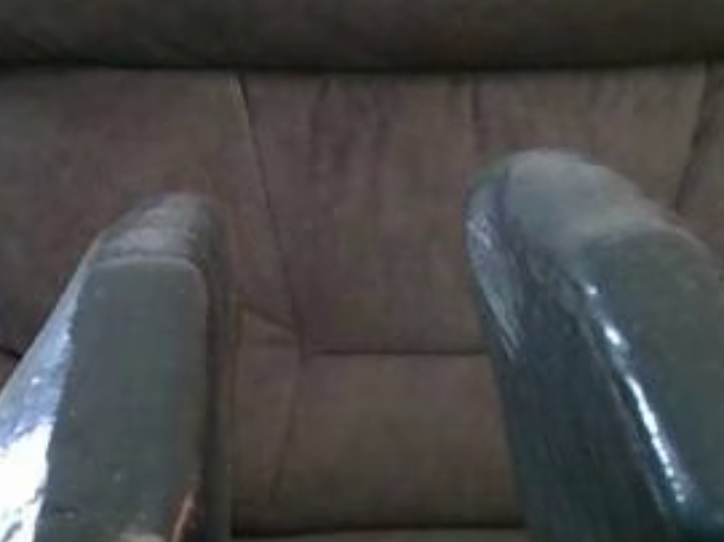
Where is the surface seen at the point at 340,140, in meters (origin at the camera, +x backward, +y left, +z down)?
(-0.737, 0.016, -0.091)

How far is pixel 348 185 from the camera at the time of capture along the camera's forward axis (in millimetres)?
733

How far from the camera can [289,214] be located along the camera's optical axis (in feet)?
2.39

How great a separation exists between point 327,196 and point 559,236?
2.154ft

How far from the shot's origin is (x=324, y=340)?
73.5cm

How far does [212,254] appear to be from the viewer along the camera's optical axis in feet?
0.26

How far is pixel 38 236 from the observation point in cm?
71.0

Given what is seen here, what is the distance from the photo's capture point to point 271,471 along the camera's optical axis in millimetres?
737

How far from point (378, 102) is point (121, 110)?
17.8 cm

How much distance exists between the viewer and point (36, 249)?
0.71m

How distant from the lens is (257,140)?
0.73 m

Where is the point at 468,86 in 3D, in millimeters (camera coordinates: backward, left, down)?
(-755, -72, -129)

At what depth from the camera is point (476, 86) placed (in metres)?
0.76

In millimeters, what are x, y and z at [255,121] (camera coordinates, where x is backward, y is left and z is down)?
(-733, 75, -105)

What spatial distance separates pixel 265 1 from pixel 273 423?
28.6cm

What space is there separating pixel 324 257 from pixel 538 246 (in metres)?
0.65
